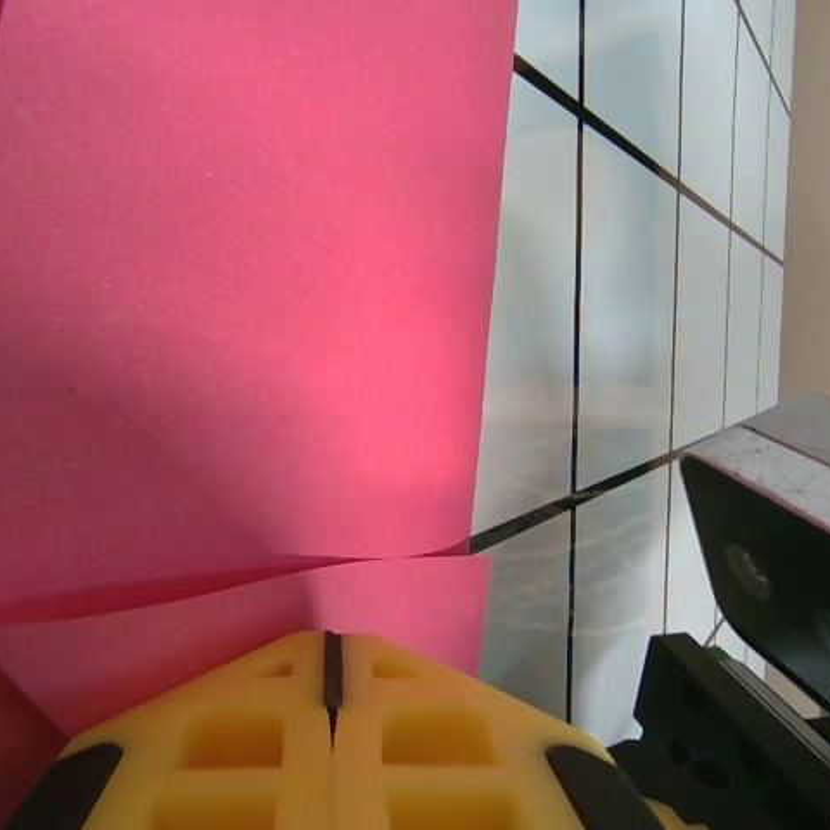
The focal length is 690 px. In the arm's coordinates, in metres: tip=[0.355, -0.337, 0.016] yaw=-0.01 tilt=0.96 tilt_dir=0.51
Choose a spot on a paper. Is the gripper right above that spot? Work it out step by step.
Paper: pixel (298, 440)
Spot straight below the gripper: (292, 654)
Error right in the picture ≈ 0.001 m
Error up in the picture ≈ 0.031 m
Picture right, in the arm's axes = (cos(yaw), sin(yaw)) = (cos(-0.01), sin(-0.01)) = (1.000, -0.010)
Picture up, in the arm's axes = (-sin(yaw), cos(yaw)) = (0.010, 1.000)
Move = error right × picture right + error up × picture up = 0.001 × (1.000, -0.010) + 0.031 × (0.010, 1.000) = (0.001, 0.031) m
Target = tip + move = (0.355, -0.337) + (0.001, 0.031) = (0.356, -0.306) m
Length of the move = √(0.001² + 0.031²) = 0.031 m
Lined up (within 0.02 m)? 0.031 ≥ 0.02, so no
